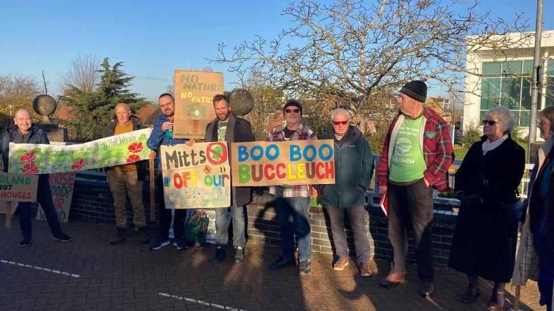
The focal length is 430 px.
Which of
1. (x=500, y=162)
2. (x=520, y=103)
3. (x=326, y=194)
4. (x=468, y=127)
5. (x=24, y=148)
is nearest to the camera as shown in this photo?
(x=500, y=162)

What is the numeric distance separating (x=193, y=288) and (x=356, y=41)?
16.0 ft

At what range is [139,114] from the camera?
35062mm

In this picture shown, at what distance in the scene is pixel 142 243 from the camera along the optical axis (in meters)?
6.42

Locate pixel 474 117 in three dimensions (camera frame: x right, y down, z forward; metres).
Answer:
(14.53, -2.80, 31.80)

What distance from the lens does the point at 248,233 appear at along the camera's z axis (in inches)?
253

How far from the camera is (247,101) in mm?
6957

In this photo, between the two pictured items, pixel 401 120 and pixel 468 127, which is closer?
pixel 401 120

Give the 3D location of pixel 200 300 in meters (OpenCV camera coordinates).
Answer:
(-0.80, 1.51, 4.49)

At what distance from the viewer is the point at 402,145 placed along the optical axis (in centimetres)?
445

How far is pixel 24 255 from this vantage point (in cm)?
598

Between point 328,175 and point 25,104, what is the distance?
35898 mm

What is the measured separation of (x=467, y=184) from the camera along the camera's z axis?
4277mm

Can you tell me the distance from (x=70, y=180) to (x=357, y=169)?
5.53 meters

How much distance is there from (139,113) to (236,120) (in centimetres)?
2971

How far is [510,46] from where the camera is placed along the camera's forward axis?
715 centimetres

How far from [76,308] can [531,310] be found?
450 cm

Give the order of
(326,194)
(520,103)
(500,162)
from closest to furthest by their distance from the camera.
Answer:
(500,162)
(326,194)
(520,103)

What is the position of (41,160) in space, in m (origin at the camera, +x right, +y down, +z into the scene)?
(-3.55, 0.08, 6.50)

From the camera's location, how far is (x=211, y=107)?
19.2 feet

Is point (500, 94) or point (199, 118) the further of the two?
point (500, 94)

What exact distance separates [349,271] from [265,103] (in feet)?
13.3

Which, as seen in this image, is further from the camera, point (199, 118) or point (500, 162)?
point (199, 118)
